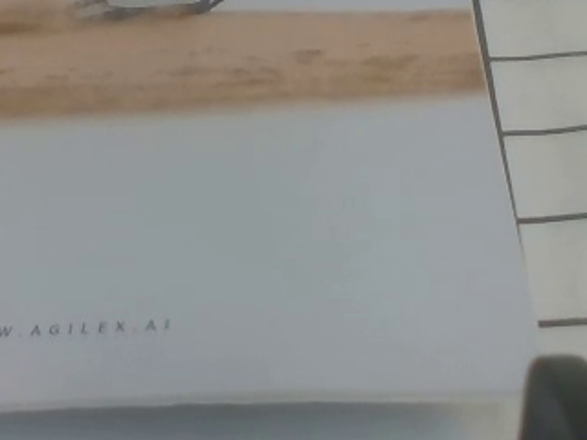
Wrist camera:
Pixel (184, 173) lies at roughly 30.7 centimetres from the camera.
The distance between the camera and pixel (415, 319) comes out to 26.0 centimetres.
From where the picture was taken, pixel (343, 274) is about 27.4 centimetres away.
The picture puts pixel (525, 268) at a depth of 29.6 centimetres.
Pixel (250, 358) is at a depth of 25.5 centimetres.
Pixel (285, 266) is at a depth of 27.7 centimetres.
